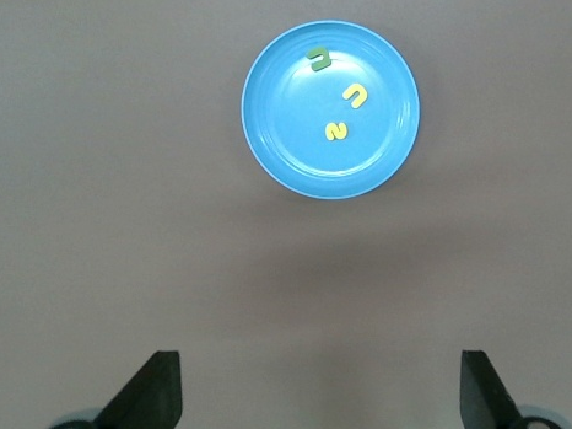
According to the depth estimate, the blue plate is 55.0 centimetres from the camera.
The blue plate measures 19.6 centimetres across.
